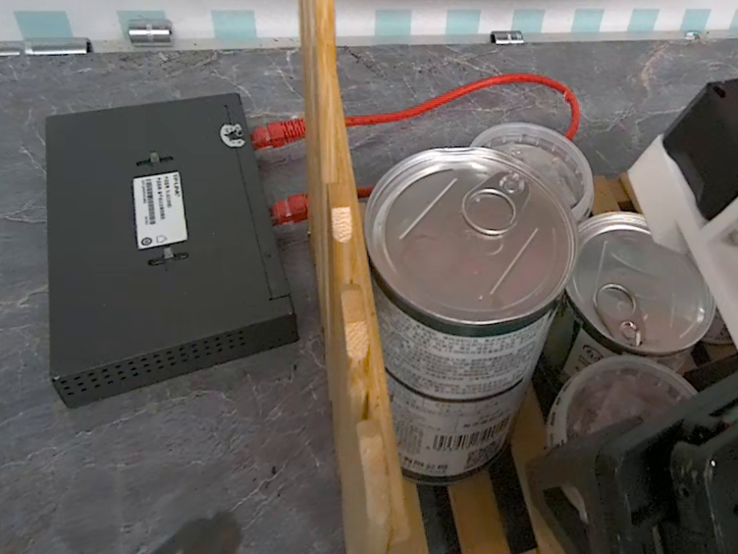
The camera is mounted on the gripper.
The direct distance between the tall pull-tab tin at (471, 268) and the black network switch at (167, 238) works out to 20.0 cm.
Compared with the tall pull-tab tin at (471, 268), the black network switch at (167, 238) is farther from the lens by 15.2 cm.
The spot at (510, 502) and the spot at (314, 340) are 12.7 cm apart.
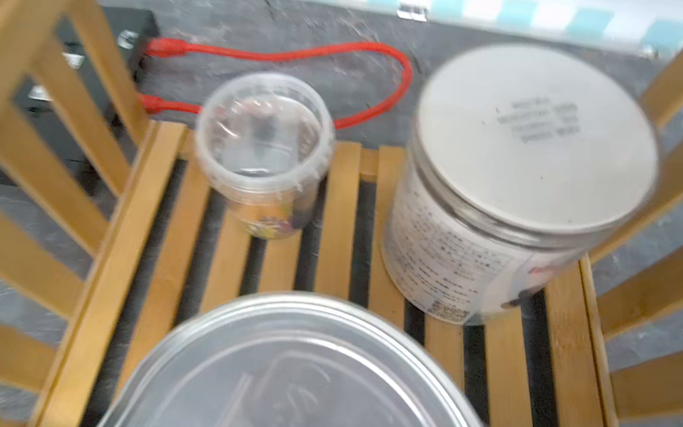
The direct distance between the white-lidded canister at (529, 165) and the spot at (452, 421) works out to 10.8 cm.
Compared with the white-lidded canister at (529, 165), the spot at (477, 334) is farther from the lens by 8.2 cm.
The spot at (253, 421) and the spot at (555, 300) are 22.0 cm apart.
